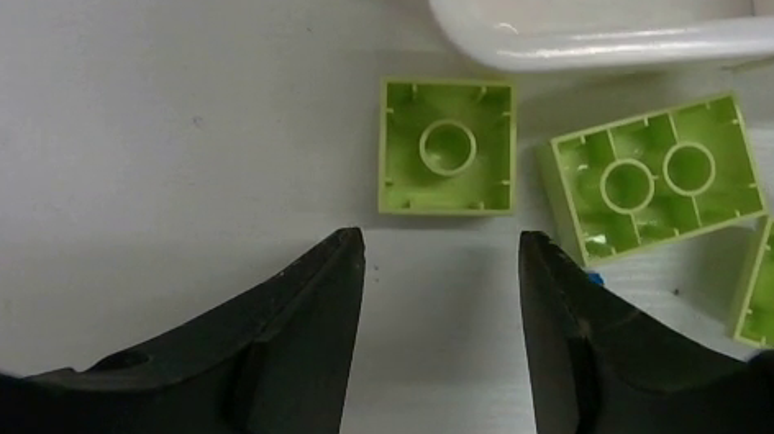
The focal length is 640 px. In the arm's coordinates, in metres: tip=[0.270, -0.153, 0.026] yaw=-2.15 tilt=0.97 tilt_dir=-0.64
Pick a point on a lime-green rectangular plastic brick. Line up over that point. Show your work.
Lime-green rectangular plastic brick: at (446, 131)
Going straight down, the gripper lands at: (445, 242)
Error right in the image ≈ -0.001 m
Error up in the image ≈ 0.027 m
Image right, in the arm's axes = (cos(yaw), sin(yaw)) = (cos(-2.15), sin(-2.15)) = (-0.547, -0.837)
Image up, in the arm's axes = (-sin(yaw), cos(yaw)) = (0.837, -0.547)
Move = error right × image right + error up × image up = -0.001 × (-0.547, -0.837) + 0.027 × (0.837, -0.547) = (0.023, -0.014) m
Goal = tip + move = (0.270, -0.153) + (0.023, -0.014) = (0.293, -0.167) m
Distance to move = √(0.023² + (-0.014)²) = 0.027 m
Lined up before the move (within 0.02 m)? 0.027 ≥ 0.02, so no
